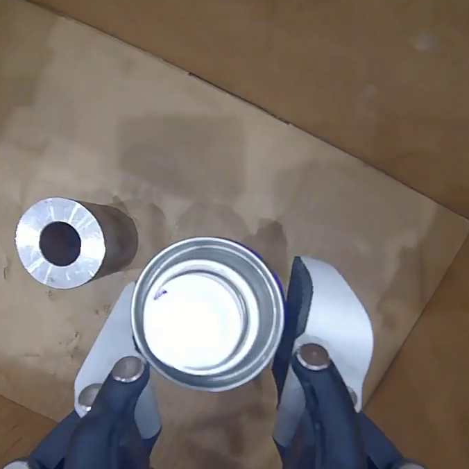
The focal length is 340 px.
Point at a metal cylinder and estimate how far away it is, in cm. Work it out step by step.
Pixel: (69, 242)
Endpoints: (68, 288), (82, 203)
Apparent size = sqrt((82 - 68)^2 + (288 - 203)^2) = 86 px
Physical size ≈ 3.8 cm
Depth = focal length * physical size / apparent size = 340 * 3.8 / 86 = 15.0 cm
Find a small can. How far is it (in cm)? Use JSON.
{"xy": [208, 303], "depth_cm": 9.0}
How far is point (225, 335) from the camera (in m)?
0.089
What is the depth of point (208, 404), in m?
0.203
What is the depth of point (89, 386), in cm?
8.6
